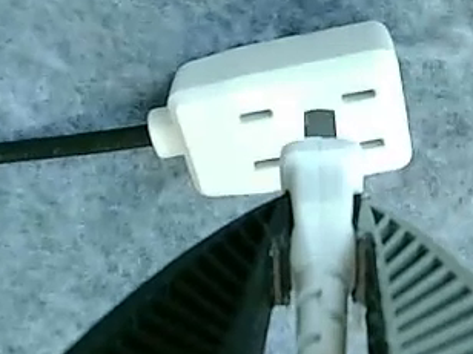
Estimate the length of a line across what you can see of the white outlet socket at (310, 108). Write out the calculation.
Real span ≈ 6.4 cm
Endpoints: (151, 138), (403, 91)
Apparent span = √((403 − 151)² + (138 − 91)²) = 256 px
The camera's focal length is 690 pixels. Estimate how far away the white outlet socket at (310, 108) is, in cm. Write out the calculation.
Distance = focal length × real span / apparent span = 690 × 6.4 / 256 = 17.2 cm
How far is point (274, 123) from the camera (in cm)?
17.0
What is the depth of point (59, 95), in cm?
16.8
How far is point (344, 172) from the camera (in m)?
0.13
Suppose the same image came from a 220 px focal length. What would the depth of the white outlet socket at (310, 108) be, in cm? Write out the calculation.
Distance = focal length × real span / apparent span = 220 × 6.4 / 256 = 5.5 cm
